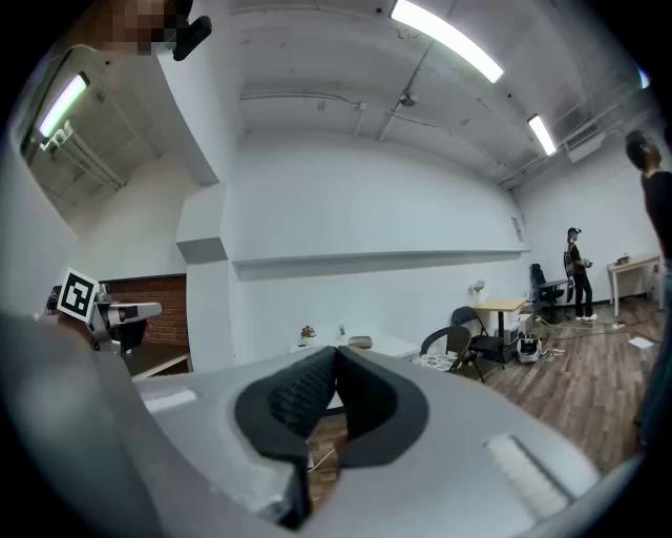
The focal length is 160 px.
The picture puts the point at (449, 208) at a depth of 1.78 m.
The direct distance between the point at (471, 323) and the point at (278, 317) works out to 2.34 m.
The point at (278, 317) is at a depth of 1.30 m.
